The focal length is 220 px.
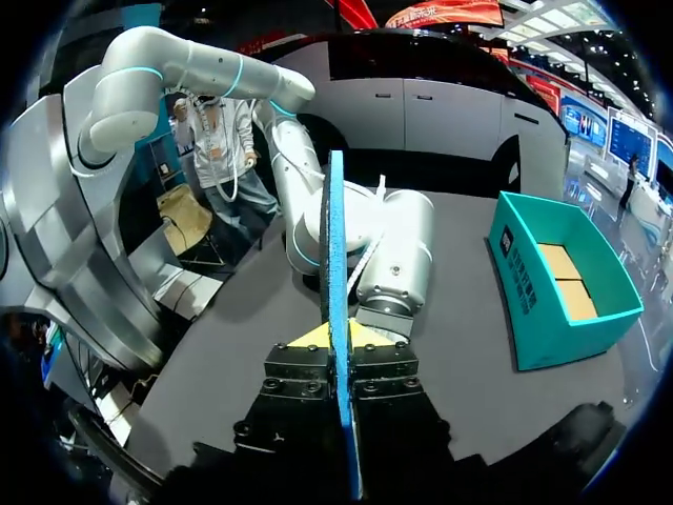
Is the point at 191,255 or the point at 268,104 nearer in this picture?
the point at 268,104

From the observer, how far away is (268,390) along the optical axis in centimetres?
6.8

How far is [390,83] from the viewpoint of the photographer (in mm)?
1776

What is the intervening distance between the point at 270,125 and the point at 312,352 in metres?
0.495

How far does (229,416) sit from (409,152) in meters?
2.502

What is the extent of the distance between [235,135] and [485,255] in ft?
4.866

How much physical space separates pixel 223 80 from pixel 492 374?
0.664 metres

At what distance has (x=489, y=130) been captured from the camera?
172.5 cm

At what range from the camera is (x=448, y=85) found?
1606mm

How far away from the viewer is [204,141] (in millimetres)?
1131

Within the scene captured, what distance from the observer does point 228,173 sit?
1.277m

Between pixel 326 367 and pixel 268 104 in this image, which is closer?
pixel 326 367

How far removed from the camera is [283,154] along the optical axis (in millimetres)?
406

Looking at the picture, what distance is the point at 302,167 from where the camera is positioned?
0.400 metres

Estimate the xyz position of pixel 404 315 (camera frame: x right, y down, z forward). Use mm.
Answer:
(77, 88, 255)

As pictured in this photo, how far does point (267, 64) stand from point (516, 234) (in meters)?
0.614

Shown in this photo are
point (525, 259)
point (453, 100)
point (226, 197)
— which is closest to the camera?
point (525, 259)

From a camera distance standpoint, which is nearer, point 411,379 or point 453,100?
point 411,379

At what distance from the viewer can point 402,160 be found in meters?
2.282

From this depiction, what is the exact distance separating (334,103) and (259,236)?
1588 millimetres

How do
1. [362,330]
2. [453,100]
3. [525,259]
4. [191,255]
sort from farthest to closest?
[453,100]
[191,255]
[525,259]
[362,330]

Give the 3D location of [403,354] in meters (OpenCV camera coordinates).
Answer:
(0.026, 0.046, 0.082)

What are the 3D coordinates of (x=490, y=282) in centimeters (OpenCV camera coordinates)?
(31.7, 8.5, 39.3)
